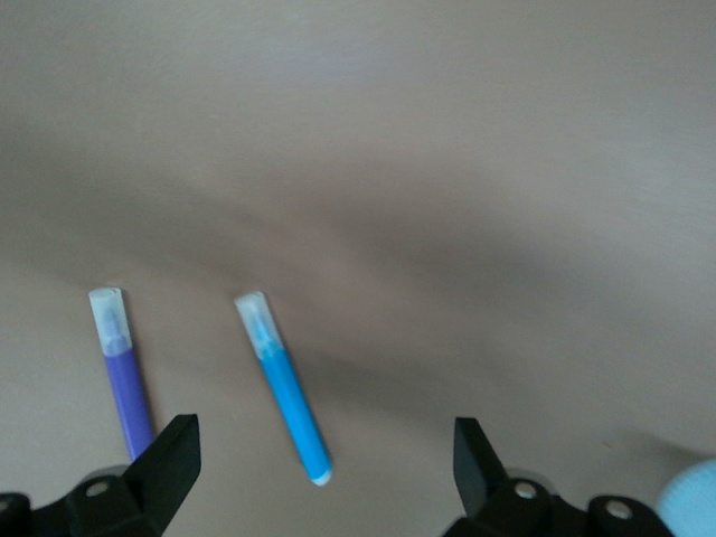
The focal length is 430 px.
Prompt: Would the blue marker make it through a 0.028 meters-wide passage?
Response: yes

